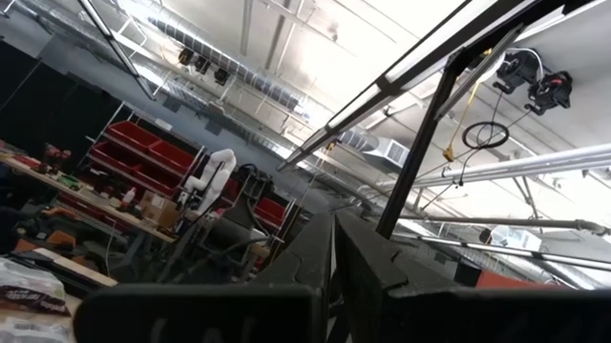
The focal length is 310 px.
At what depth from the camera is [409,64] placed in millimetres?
1558

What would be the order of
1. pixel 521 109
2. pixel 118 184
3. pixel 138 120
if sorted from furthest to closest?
pixel 138 120 > pixel 118 184 > pixel 521 109

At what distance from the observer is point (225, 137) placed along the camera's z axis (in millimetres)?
4392

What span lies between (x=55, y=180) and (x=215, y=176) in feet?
4.05

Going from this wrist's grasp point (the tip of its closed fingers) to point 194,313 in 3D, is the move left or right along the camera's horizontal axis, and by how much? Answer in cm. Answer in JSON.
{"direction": "left", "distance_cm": 2.3}

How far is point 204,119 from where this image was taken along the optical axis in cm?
440.2

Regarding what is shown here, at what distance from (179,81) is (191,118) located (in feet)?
1.71

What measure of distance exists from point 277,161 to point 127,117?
2069mm

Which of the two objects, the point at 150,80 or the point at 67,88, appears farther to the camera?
the point at 150,80

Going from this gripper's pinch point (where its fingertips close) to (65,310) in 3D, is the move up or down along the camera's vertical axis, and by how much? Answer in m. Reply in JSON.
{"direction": "down", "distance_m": 0.239}

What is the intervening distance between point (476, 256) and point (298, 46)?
11.422 feet

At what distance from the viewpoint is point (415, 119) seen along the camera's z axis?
3146 millimetres

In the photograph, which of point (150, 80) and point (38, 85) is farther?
point (150, 80)

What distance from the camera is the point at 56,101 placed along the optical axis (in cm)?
337.5

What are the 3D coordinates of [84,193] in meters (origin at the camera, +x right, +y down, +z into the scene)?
(-1.842, 0.160, 2.525)

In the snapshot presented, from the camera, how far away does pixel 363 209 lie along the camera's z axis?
4.85 meters

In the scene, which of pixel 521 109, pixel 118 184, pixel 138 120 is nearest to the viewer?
pixel 521 109

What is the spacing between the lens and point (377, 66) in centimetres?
269.0

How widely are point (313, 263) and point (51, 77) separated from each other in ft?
15.04

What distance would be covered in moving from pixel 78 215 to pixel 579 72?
151.71 inches

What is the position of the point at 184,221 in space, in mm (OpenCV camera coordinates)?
(-1064, 408, 2668)

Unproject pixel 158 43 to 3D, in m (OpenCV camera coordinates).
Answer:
(-1.924, -1.701, 3.967)

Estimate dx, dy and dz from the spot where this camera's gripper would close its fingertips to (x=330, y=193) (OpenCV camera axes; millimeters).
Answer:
(355, 287, 4776)

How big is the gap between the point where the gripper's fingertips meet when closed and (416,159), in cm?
81.5

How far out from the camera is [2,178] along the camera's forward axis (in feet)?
7.31

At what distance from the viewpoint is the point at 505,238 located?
3.55 m
